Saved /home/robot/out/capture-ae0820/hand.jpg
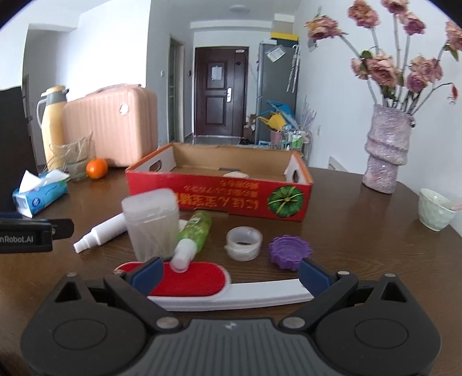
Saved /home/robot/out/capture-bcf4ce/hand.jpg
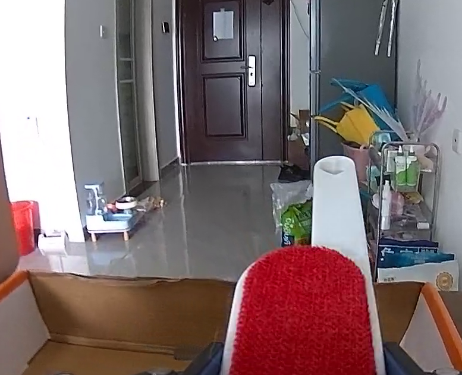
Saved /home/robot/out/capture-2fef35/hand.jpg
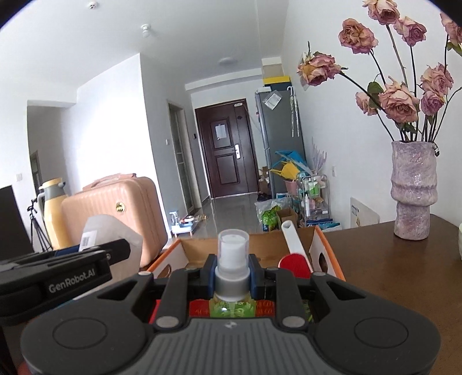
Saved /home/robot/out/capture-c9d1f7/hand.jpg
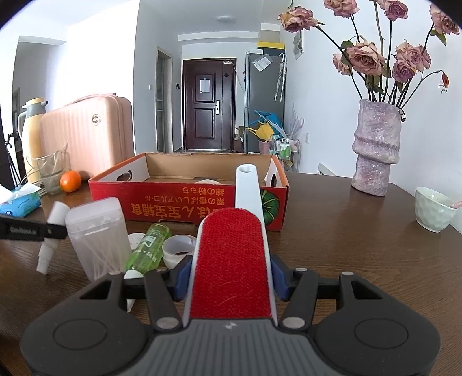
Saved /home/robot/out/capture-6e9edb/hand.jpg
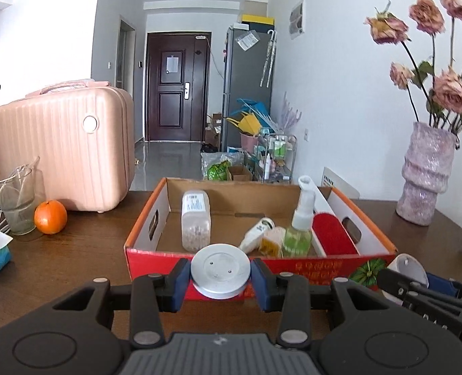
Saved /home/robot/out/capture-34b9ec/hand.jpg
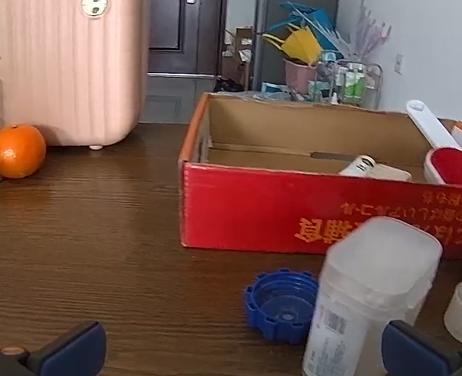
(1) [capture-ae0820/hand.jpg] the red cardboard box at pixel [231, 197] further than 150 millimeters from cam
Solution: yes
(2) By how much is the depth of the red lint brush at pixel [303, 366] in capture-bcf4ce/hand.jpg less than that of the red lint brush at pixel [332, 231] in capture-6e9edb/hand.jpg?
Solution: 228 millimeters
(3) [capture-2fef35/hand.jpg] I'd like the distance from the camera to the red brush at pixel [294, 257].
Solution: about 350 millimeters
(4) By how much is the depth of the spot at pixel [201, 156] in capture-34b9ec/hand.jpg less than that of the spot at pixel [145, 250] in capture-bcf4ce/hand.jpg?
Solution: 2201 millimeters
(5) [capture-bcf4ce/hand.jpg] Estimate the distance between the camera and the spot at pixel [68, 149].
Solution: about 2551 millimeters
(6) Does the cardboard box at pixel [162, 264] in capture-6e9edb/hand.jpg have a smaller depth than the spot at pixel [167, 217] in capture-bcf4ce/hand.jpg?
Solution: yes
